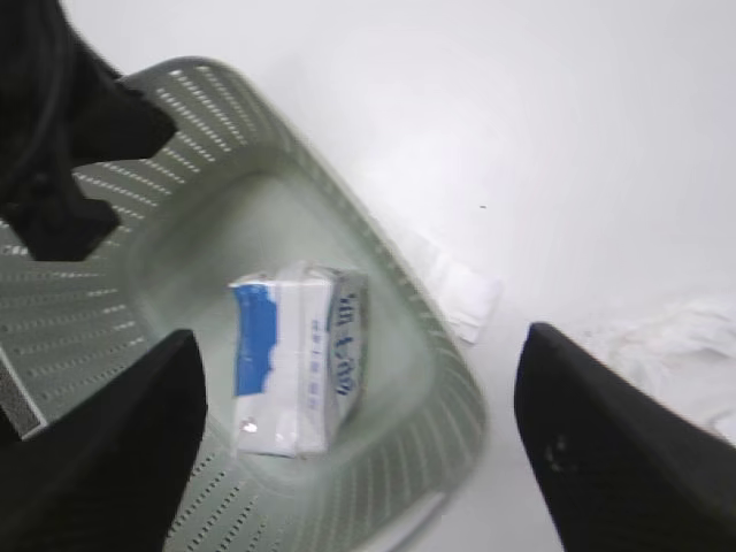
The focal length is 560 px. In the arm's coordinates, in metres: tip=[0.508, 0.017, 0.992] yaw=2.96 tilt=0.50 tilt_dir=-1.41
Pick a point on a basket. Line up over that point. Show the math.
Basket: pixel (378, 293)
Going straight down, the gripper lands at: (423, 311)
Offset right in the image: about -0.026 m
Offset up in the image: about 0.010 m
Image right, in the arm's axes = (cos(yaw), sin(yaw)) = (cos(2.96), sin(2.96)) = (-0.984, 0.181)
Image up, in the arm's axes = (-sin(yaw), cos(yaw)) = (-0.181, -0.984)
Move = offset right * image right + offset up * image up = -0.026 * (-0.984, 0.181) + 0.010 * (-0.181, -0.984) = (0.024, -0.015) m
Goal = tip + move = (0.508, 0.017) + (0.024, -0.015) = (0.532, 0.002) m
Distance to move = sqrt(0.024^2 + (-0.015)^2) = 0.028 m
Lined up already (within 0.02 m)? 0.028 >= 0.02, so no
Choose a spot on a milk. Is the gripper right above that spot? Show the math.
Milk: pixel (298, 362)
Going straight down, the gripper lands at: (423, 311)
Offset right in the image: about -0.050 m
Offset up in the image: about -0.017 m
Image right, in the arm's axes = (cos(yaw), sin(yaw)) = (cos(2.96), sin(2.96)) = (-0.984, 0.181)
Image up, in the arm's axes = (-sin(yaw), cos(yaw)) = (-0.181, -0.984)
Move = offset right * image right + offset up * image up = -0.050 * (-0.984, 0.181) + (-0.017) * (-0.181, -0.984) = (0.052, 0.008) m
Goal = tip + move = (0.508, 0.017) + (0.052, 0.008) = (0.560, 0.025) m
Distance to move = sqrt(0.052^2 + 0.008^2) = 0.053 m
Lined up (within 0.02 m)? 0.053 >= 0.02, so no
